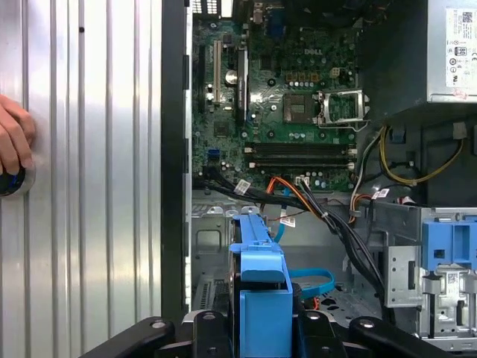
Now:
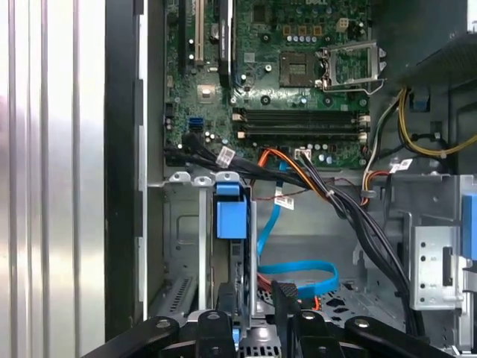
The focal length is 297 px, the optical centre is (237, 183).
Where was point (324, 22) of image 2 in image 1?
[320, 69]
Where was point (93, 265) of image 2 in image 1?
[124, 273]
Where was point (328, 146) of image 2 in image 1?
[322, 173]
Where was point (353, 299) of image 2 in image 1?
[342, 298]
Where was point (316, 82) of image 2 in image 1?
[313, 119]
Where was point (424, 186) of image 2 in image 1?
[397, 212]
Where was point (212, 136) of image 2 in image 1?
[227, 165]
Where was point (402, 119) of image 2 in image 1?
[382, 152]
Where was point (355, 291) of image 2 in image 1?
[344, 292]
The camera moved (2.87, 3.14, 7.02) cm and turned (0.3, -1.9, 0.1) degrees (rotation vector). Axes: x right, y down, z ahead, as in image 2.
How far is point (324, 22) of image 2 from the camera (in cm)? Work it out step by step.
Match in image 1: (320, 69)
Lens distortion: small
Corrected for the turn = (320, 69) rotated by (-0.3, 1.9, -0.1) degrees = (330, 70)
Parallax in y = 70 - 22 = 48 px
Pixels from centre = 70 - 183 = -113 px
Depth = (focal length * move down - pixels from centre * move ahead) / parallax = (297 * 3.14 - (-113) * 7.02) / 48 = (932.58 - (-793.26)) / 48 = 1725.84 / 48 = 36.0 cm
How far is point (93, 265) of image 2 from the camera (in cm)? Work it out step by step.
Match in image 1: (124, 273)
Lens distortion: small
Corrected for the turn = (124, 273) rotated by (-0.3, 1.9, -0.1) degrees = (135, 274)
Parallax in x = 135 - 93 = 42 px
Pixels from centre = 135 - 237 = -102 px
Depth = (focal length * move right - pixels from centre * move ahead) / parallax = (297 * 2.87 - (-102) * 7.02) / 42 = (852.39 - (-716.04)) / 42 = 1568.43 / 42 = 37.3 cm
